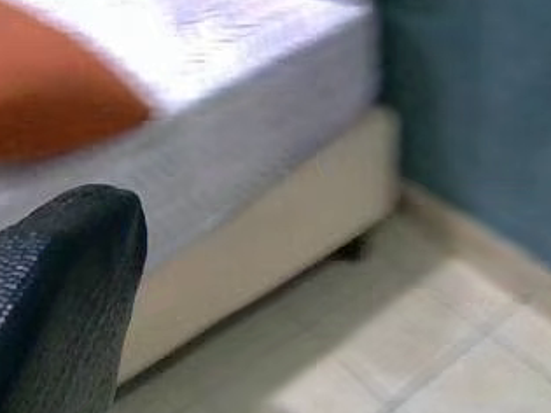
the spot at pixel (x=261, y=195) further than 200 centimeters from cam No.
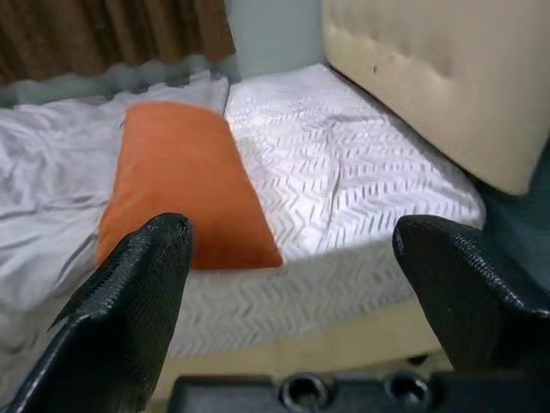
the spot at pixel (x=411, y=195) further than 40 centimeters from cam Yes.
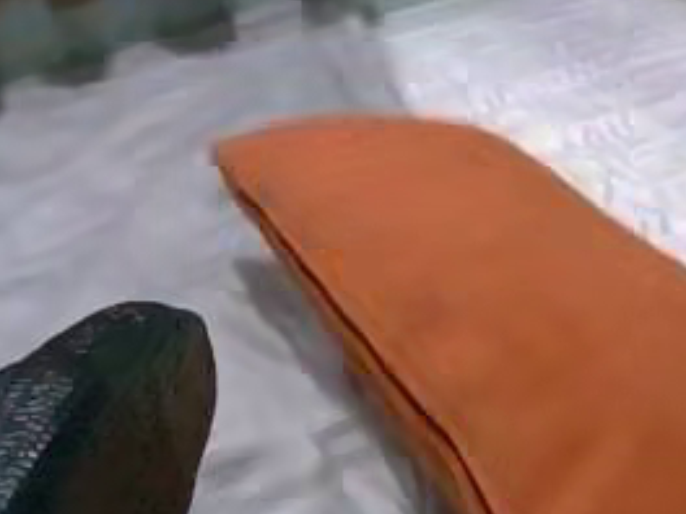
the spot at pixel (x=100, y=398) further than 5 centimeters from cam Yes.
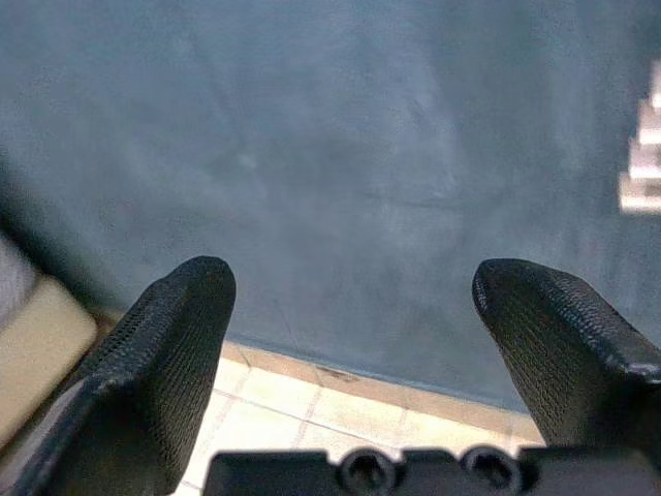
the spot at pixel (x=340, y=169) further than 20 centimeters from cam Yes.
